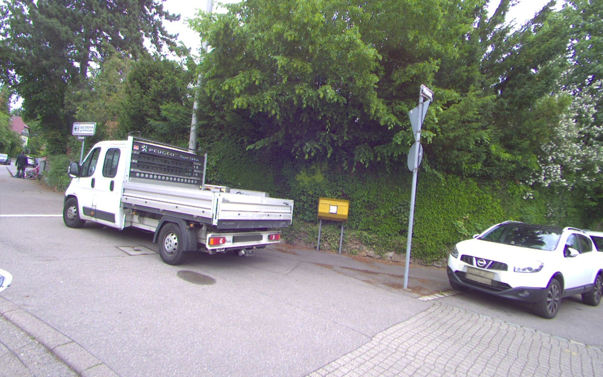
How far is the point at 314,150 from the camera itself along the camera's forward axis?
8110mm

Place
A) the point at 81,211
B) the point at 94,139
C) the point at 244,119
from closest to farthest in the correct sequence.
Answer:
the point at 81,211
the point at 244,119
the point at 94,139

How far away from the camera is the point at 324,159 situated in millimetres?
8838

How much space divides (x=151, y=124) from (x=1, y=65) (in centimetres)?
1209

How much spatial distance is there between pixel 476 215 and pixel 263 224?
670cm

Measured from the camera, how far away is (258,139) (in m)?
9.14

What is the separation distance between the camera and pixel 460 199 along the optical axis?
8.94 meters

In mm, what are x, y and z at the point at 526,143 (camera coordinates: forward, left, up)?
(8801, -6362, 1471)

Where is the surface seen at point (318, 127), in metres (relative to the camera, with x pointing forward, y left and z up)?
(8.57, -0.43, 1.86)

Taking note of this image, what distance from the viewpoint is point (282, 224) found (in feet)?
20.7

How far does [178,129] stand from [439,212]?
8549 millimetres

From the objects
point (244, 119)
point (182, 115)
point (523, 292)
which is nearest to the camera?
point (523, 292)

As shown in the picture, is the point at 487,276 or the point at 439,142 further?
the point at 439,142

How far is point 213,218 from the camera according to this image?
479 centimetres

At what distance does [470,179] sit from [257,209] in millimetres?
6701

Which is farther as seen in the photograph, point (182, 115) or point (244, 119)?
point (182, 115)

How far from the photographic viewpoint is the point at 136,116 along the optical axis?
10.9 metres

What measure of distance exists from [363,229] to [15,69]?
62.7ft

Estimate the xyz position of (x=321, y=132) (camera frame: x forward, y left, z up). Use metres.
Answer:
(8.39, -0.50, 1.69)

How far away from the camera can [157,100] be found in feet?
34.1

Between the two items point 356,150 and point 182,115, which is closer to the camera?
point 356,150

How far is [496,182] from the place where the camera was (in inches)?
364

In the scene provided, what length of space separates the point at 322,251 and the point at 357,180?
2210mm
